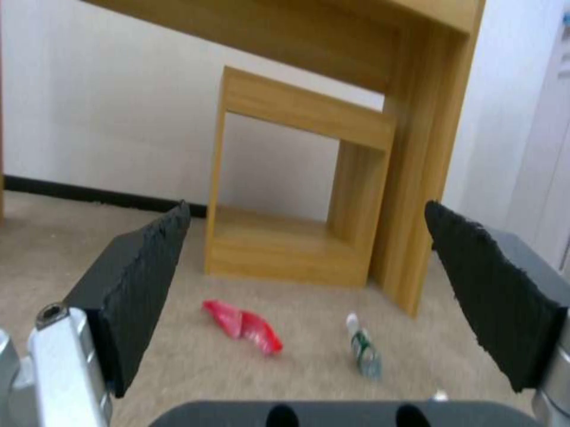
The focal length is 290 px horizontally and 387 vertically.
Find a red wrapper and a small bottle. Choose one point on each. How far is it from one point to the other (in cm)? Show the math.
Red wrapper: at (242, 325), depth ≈ 68.2 cm
Small bottle: at (363, 350), depth ≈ 65.9 cm
Gap in the image plane ≈ 28.4 cm
Depth gap = 68.2 − 65.9 = 2.3 cm
Total distance = √(gap in the image plane² + depth gap²) = √(28.4² + 2.3²) = 28.5 cm
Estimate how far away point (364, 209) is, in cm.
109.3
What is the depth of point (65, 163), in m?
1.174
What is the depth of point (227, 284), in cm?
88.4
